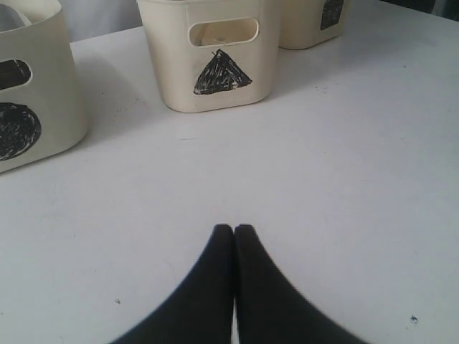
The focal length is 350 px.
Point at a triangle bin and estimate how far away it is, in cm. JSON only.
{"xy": [211, 54], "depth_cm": 41.1}
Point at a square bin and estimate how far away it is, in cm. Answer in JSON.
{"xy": [313, 21], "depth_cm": 58.9}
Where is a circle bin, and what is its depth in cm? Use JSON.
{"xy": [28, 107], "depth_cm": 34.8}
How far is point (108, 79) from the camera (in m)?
0.556
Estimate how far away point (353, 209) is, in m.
0.323
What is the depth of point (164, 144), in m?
0.415
